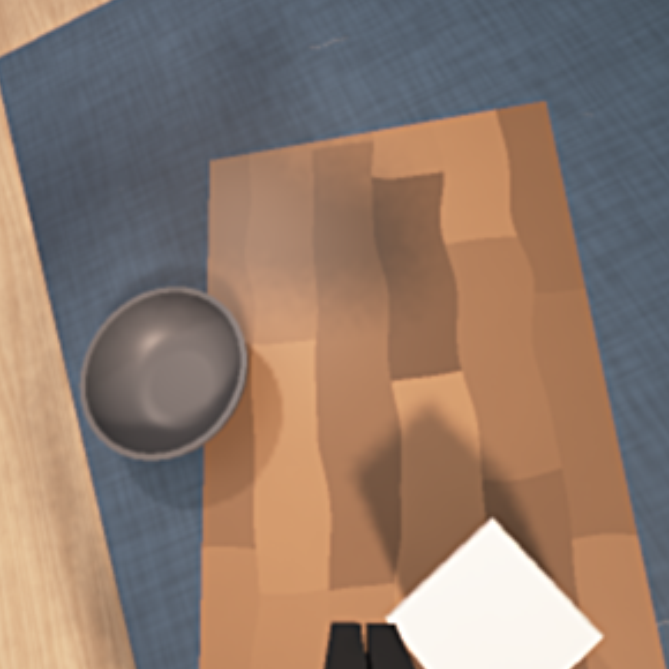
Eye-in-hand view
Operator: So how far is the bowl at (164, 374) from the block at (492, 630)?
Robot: 22.1 centimeters
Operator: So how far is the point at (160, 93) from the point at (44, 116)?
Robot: 9.0 centimeters
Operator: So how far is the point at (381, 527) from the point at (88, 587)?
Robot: 90.8 centimeters
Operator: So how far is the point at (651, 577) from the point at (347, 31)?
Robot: 36.2 centimeters
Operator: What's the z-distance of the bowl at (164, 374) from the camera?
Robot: 37.4 centimeters
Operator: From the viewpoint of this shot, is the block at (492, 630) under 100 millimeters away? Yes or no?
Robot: no
